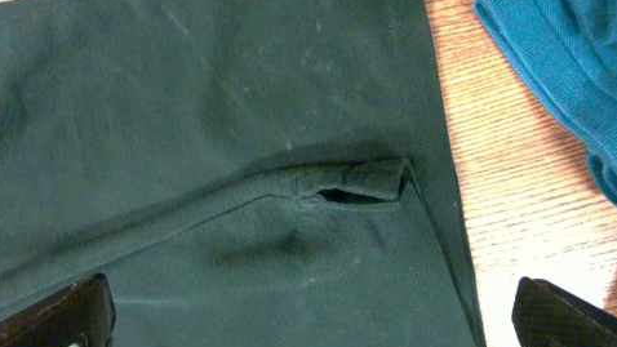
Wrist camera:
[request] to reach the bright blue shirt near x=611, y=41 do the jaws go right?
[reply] yes
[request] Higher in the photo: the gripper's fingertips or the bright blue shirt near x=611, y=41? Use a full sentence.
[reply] The bright blue shirt near x=611, y=41 is higher in the photo.
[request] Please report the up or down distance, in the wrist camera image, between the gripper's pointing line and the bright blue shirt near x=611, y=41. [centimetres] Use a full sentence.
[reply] Aligning the fingers with the bright blue shirt near x=611, y=41, as seen in the wrist camera, takes a vertical move of 3.6 cm up.
